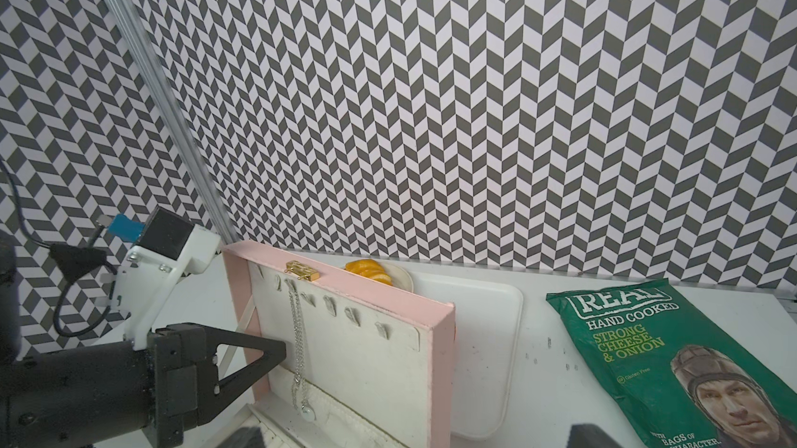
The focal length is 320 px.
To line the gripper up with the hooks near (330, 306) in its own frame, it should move 5 centimeters to the left and 6 centimeters down.
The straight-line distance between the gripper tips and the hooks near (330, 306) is 16 centimeters.
